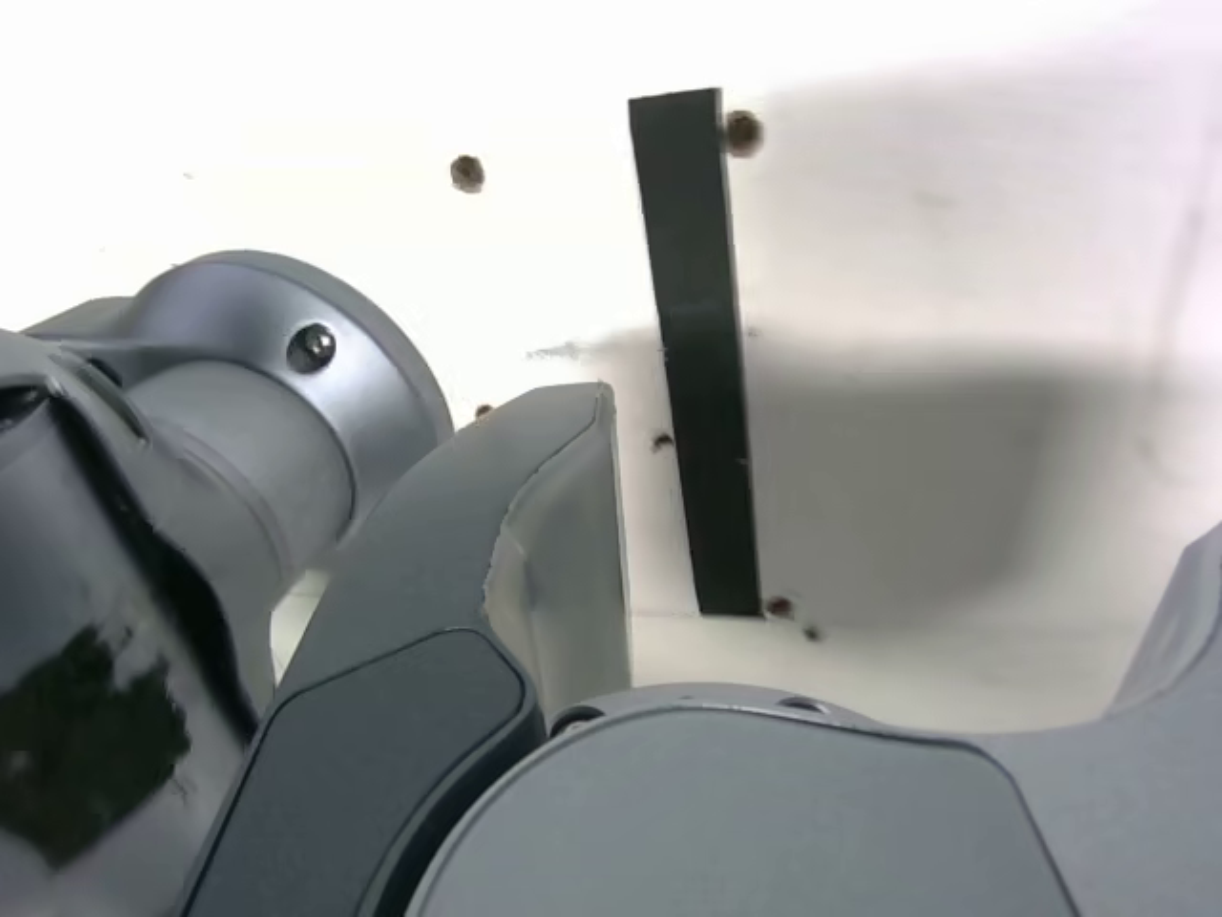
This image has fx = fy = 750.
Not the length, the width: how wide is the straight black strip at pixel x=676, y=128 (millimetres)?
19 millimetres
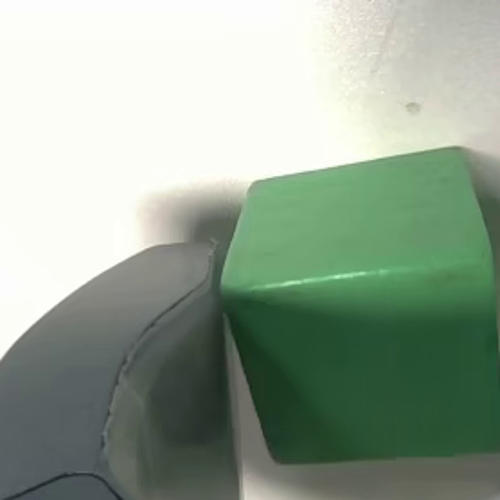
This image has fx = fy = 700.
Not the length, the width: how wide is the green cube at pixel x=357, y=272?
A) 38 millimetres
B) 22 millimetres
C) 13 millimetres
A
